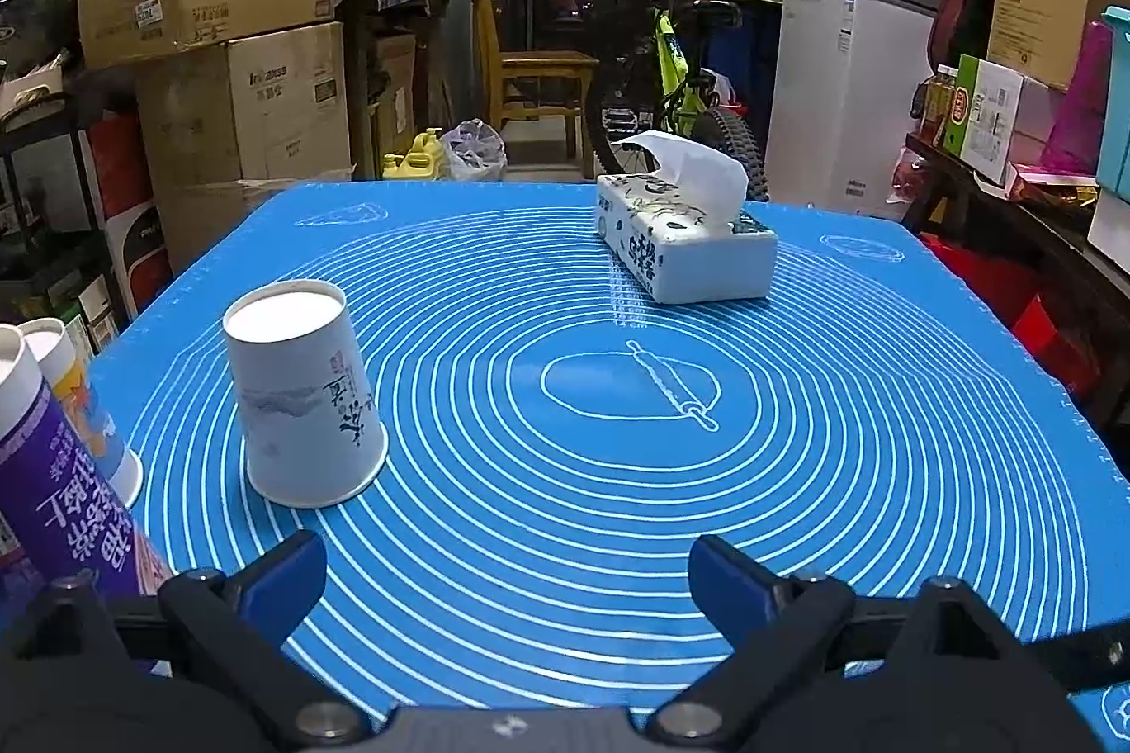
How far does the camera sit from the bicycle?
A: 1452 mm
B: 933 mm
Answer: A
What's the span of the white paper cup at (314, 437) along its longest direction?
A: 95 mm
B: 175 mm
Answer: A
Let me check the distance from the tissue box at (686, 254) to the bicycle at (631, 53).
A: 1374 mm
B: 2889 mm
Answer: A
